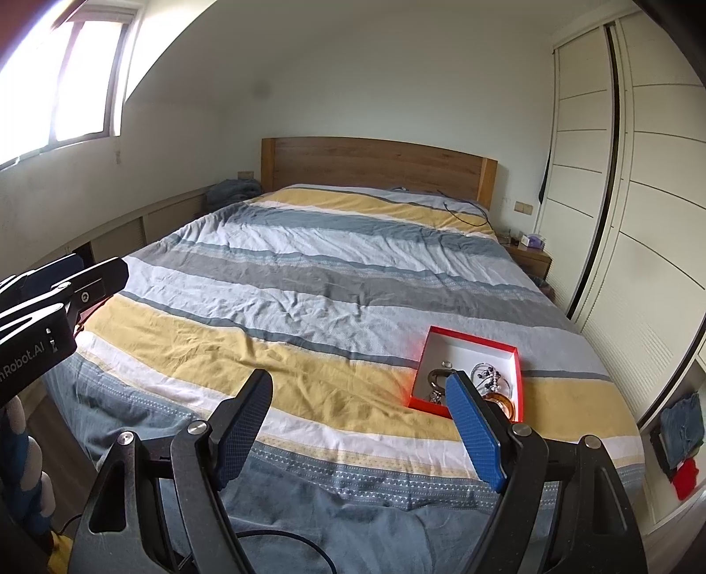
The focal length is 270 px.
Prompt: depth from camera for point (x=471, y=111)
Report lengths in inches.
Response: Point (x=471, y=111) has a depth from the camera of 60.9 in.

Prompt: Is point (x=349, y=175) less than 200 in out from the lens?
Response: yep

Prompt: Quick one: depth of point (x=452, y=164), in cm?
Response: Point (x=452, y=164) is at a depth of 172.7 cm.

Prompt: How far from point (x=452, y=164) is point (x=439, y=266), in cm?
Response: Point (x=439, y=266) and point (x=452, y=164) sit about 124.8 cm from each other.

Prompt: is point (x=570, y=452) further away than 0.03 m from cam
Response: yep

